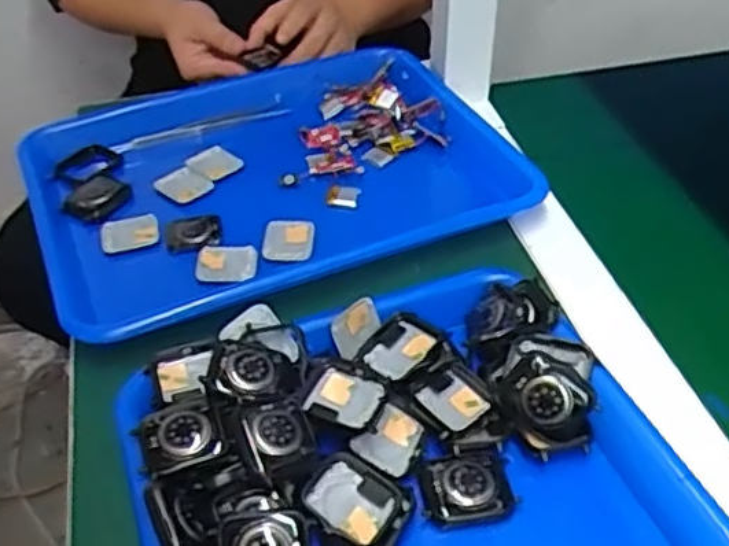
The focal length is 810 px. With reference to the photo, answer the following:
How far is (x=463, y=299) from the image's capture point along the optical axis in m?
0.485

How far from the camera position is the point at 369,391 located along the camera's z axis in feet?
1.386

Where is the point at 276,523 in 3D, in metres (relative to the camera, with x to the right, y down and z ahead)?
(-0.040, 0.114, 0.366)

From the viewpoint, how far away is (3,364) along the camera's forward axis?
4.602ft

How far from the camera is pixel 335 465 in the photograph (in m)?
0.396

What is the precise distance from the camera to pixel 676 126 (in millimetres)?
802

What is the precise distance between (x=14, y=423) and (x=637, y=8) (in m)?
1.246

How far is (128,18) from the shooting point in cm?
90.9

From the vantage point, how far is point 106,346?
486mm

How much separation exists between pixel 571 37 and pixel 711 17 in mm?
284

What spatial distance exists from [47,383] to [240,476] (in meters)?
1.120

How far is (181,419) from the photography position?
39.7 centimetres

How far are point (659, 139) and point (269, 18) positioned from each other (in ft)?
1.322

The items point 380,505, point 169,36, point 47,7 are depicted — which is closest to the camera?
point 380,505

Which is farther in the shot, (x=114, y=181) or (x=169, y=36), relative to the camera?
(x=169, y=36)

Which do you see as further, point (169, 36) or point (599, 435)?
point (169, 36)

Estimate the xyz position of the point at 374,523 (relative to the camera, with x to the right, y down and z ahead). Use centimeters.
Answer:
(0.4, 11.9, 38.5)

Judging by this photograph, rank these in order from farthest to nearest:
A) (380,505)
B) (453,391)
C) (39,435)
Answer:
(39,435)
(453,391)
(380,505)

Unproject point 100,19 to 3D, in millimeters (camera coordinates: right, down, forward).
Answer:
(-311, -299, 939)

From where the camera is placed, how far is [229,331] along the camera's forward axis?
0.439 meters

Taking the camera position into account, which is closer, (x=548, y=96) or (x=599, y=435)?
(x=599, y=435)

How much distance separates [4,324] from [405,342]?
45.80 inches

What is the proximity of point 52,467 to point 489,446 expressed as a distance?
1.067m
